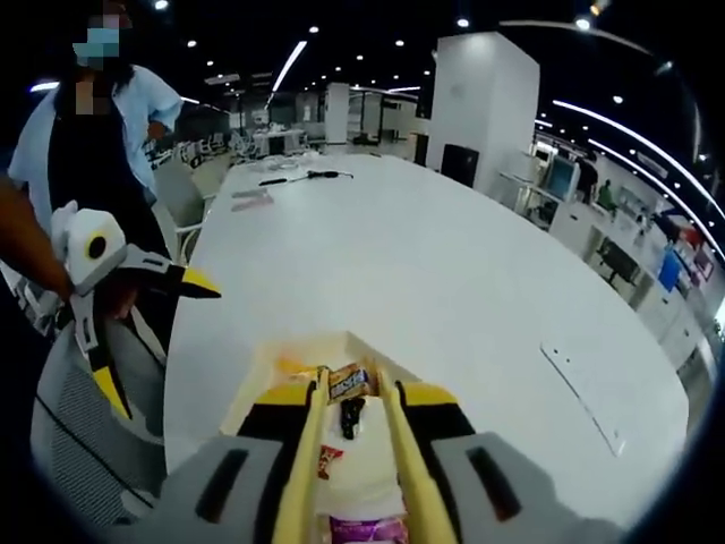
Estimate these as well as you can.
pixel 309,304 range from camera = 0.37m
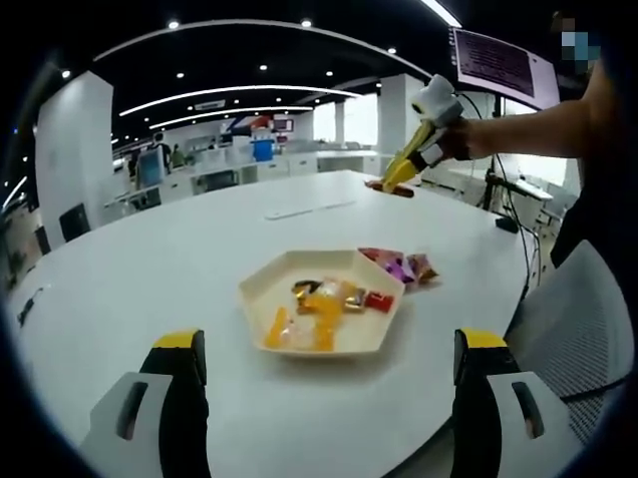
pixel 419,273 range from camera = 0.31m
